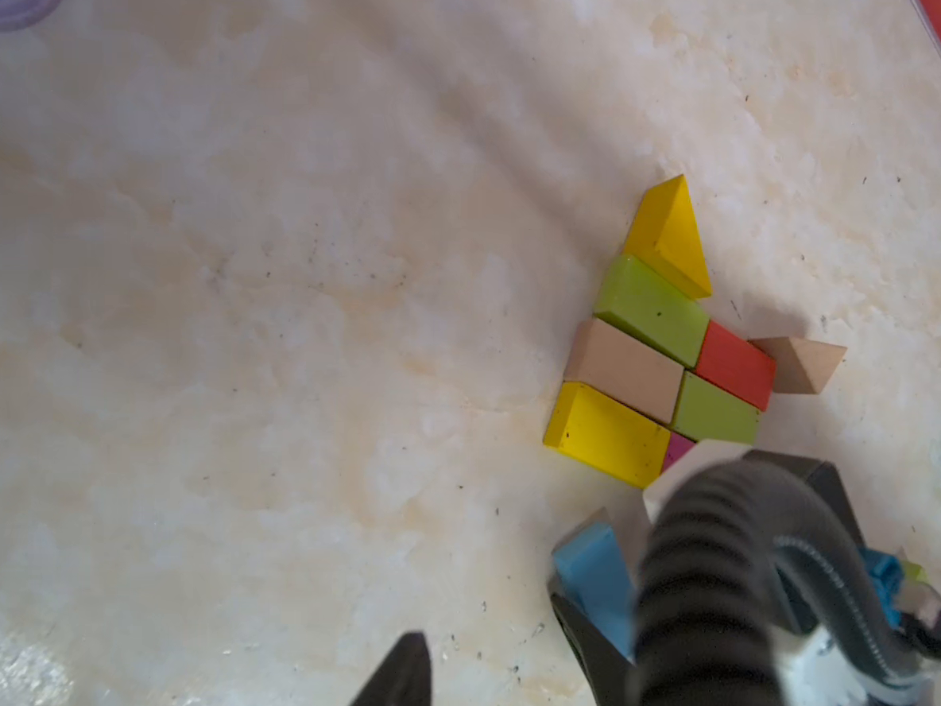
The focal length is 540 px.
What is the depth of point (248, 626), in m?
0.186
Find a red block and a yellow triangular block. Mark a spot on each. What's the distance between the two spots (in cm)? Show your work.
Red block: at (735, 366), depth ≈ 29.2 cm
Yellow triangular block: at (666, 237), depth ≈ 25.1 cm
Offset across the image ≈ 7.4 cm
Depth offset = 29.2 − 25.1 = 4.1 cm
Total distance = √(offset across the image² + depth offset²) = √(7.4² + 4.1²) = 8.5 cm
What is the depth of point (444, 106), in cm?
22.7
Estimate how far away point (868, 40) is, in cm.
39.5
